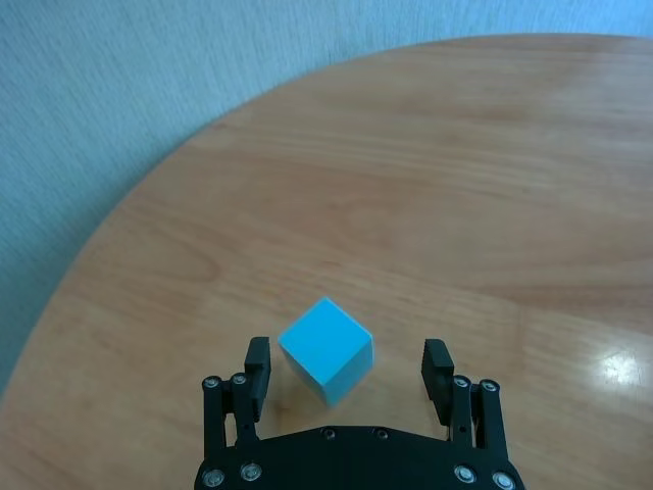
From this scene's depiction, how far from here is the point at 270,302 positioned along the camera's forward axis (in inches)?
8.91

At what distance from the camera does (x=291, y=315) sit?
0.219 metres

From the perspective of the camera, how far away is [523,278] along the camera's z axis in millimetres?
214

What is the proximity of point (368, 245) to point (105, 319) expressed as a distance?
0.532 ft

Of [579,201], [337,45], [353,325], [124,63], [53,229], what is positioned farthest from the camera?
[337,45]

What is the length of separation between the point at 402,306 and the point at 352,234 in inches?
2.34

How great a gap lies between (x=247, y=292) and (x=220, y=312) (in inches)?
0.74

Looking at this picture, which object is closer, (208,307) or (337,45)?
(208,307)

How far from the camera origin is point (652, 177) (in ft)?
0.809

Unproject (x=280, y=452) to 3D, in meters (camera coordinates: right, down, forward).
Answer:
(-0.011, 0.055, 0.107)

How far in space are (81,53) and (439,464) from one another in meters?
0.317

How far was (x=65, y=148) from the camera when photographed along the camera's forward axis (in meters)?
0.294

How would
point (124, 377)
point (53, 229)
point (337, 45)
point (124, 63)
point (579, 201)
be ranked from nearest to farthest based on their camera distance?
point (124, 377)
point (579, 201)
point (124, 63)
point (53, 229)
point (337, 45)

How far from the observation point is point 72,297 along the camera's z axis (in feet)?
0.813

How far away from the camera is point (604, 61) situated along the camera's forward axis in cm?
33.1

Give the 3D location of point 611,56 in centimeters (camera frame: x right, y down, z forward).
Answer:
(24.4, -16.2, 33.4)

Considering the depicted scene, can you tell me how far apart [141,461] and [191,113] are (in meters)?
0.269

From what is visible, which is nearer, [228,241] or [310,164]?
[228,241]

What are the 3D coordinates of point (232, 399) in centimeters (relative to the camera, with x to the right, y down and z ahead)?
(-3.2, 5.4, 14.3)

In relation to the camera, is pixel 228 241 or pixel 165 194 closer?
pixel 228 241

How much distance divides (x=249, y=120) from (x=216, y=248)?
14.2 centimetres

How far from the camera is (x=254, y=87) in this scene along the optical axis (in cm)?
36.5

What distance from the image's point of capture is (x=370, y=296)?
0.722 ft
